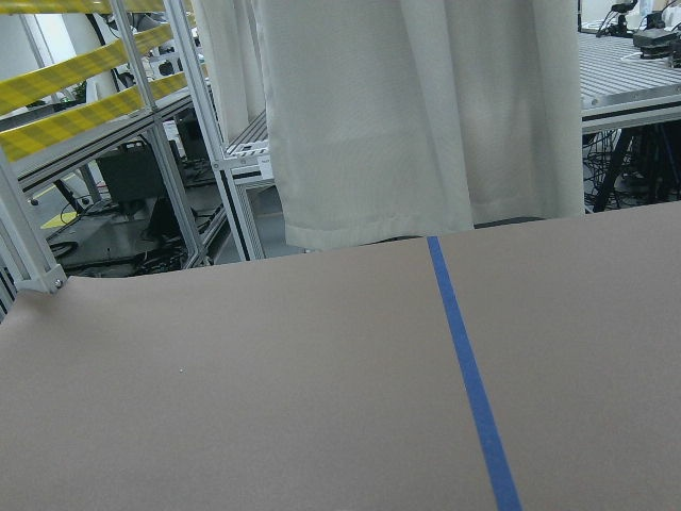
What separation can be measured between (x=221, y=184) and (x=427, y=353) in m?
0.851

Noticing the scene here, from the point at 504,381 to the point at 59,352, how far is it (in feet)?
1.147

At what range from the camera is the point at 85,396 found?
0.350 meters

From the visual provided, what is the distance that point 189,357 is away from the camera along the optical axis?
1.217 feet

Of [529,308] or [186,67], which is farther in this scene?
[186,67]

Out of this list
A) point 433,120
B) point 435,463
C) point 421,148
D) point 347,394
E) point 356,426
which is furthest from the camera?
point 421,148

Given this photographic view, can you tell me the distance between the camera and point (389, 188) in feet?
3.449

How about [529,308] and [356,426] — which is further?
[529,308]

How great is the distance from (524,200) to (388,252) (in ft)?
2.291

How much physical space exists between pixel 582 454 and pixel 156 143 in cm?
229.5

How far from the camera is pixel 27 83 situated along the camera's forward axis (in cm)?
147.1

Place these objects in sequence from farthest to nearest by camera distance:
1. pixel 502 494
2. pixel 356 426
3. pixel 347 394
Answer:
pixel 347 394 → pixel 356 426 → pixel 502 494

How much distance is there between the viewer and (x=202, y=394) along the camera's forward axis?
329 mm

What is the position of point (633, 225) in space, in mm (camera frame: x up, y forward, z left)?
(28, 424, -252)

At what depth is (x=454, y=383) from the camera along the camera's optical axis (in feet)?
0.968

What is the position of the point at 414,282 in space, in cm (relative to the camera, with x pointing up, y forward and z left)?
(-2.1, 40.7, -6.1)

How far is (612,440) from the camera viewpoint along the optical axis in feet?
0.786

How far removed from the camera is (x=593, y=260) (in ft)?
1.271

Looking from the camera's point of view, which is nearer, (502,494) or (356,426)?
(502,494)

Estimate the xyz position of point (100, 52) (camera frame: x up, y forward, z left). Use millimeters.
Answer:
(778, 1870, 911)

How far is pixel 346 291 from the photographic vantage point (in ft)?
1.362

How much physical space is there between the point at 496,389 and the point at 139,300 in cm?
33.3

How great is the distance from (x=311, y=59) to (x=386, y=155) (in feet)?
0.787
